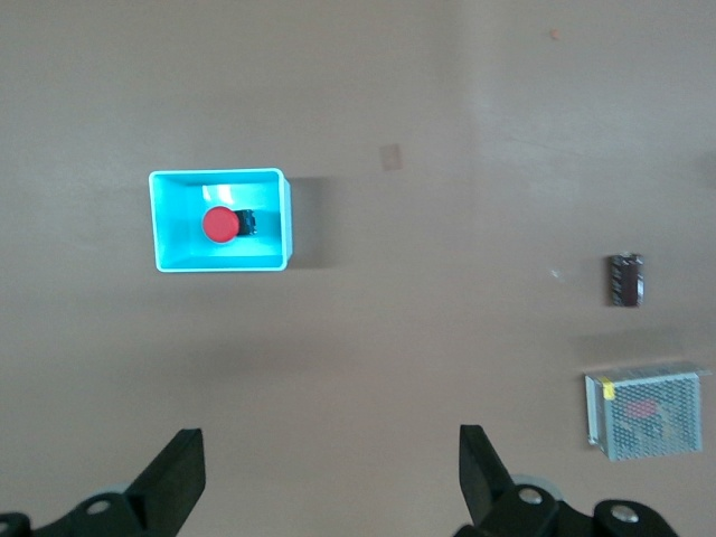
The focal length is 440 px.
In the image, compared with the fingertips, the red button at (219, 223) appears higher.
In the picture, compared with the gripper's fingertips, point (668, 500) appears lower.
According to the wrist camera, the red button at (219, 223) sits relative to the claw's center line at 0.09 m up.
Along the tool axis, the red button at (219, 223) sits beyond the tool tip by 0.30 m.
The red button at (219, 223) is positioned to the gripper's left.
